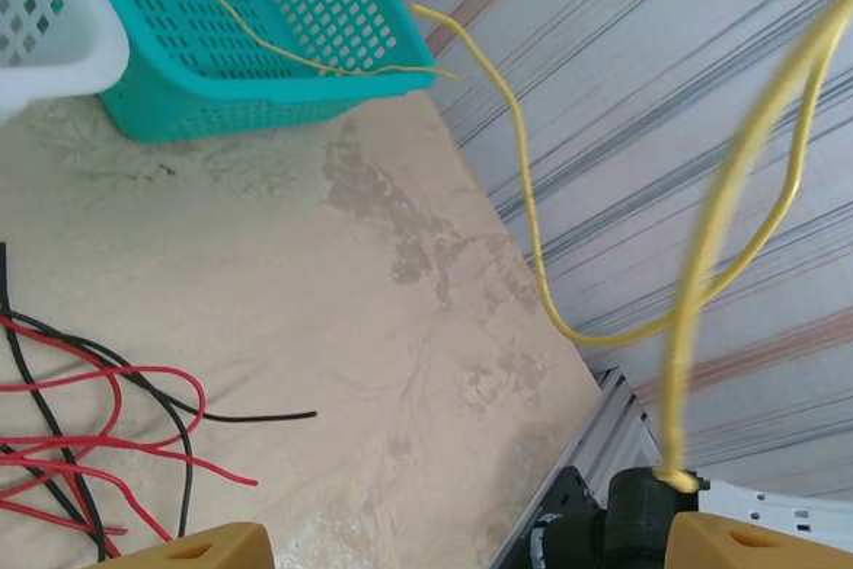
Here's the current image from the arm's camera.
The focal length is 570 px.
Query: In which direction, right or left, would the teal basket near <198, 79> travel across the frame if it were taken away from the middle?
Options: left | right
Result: left
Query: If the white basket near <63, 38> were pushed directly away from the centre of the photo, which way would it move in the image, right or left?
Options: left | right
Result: left
